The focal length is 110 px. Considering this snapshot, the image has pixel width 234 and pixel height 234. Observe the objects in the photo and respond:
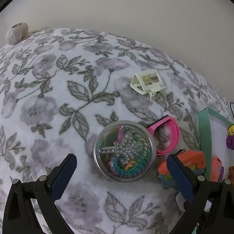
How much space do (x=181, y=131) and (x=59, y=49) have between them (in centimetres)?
31.8

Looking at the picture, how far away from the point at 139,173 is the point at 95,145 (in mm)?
54

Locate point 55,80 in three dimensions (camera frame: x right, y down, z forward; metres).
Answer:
(-0.109, -0.066, 0.167)

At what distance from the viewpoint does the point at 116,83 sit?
0.183 meters

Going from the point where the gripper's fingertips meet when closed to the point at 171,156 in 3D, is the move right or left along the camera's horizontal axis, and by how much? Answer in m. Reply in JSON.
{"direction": "right", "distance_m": 0.049}

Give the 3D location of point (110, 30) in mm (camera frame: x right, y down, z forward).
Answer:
(-25, -289, 283)

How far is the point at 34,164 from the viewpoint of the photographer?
0.109 m

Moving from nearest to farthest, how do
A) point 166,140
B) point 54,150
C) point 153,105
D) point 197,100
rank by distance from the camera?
1. point 54,150
2. point 166,140
3. point 153,105
4. point 197,100

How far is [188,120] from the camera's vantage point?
178 mm

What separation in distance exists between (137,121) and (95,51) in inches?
7.29

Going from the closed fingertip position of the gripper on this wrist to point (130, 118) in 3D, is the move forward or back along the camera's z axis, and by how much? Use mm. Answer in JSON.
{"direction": "forward", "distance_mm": 31}

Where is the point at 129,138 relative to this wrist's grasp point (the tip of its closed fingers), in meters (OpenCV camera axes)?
(0.008, -0.020, -0.011)

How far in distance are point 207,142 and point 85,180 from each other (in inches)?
7.97

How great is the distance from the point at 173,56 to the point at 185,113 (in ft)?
0.754

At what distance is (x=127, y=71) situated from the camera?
0.199 m

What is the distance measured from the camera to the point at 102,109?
0.157m

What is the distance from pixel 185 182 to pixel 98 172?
9.8 centimetres

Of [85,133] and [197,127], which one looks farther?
[197,127]

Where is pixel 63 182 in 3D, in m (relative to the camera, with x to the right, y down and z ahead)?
(-0.046, 0.054, 0.073)

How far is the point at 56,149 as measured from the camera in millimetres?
124

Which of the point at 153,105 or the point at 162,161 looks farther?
the point at 153,105

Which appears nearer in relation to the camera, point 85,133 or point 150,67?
point 85,133

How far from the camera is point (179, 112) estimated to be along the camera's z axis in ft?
0.595

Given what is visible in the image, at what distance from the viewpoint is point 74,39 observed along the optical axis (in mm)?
233

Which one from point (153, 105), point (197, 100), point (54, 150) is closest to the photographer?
point (54, 150)

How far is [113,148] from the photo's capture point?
0.365 ft

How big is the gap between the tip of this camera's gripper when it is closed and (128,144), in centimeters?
2.0
